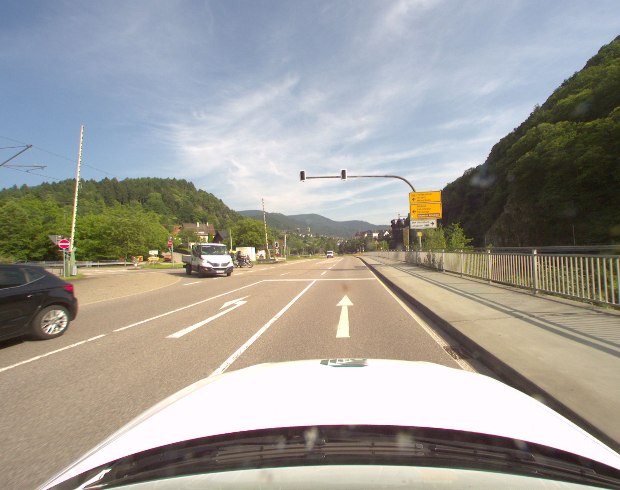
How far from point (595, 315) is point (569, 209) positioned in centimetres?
8831

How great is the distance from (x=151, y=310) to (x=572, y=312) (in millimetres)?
9943

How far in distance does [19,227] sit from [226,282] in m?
73.6

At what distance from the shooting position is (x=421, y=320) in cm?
606

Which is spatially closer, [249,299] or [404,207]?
[249,299]

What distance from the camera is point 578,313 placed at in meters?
4.86

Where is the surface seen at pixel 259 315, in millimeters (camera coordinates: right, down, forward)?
(-1181, 1698, 7205)

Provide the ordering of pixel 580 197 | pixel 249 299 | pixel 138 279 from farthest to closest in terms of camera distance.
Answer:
pixel 580 197 > pixel 138 279 > pixel 249 299

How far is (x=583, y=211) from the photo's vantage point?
69.8m

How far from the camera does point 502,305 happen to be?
603 centimetres

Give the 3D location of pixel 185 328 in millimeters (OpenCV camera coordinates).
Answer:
(-2529, 1703, 6258)

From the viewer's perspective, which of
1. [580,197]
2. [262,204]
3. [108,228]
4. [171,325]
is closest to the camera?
[171,325]

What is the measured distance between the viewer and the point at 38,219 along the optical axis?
228 feet

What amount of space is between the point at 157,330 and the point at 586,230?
336ft

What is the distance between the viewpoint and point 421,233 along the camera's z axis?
2137 cm

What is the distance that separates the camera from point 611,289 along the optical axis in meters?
4.66

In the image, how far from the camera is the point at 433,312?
5.94 meters

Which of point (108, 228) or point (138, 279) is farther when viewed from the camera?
point (108, 228)

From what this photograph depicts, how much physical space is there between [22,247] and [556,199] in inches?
4841

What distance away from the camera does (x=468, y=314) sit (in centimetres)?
548

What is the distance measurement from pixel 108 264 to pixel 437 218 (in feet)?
199

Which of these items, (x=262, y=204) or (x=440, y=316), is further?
(x=262, y=204)

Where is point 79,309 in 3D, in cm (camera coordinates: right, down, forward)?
(-462, 129, 636)
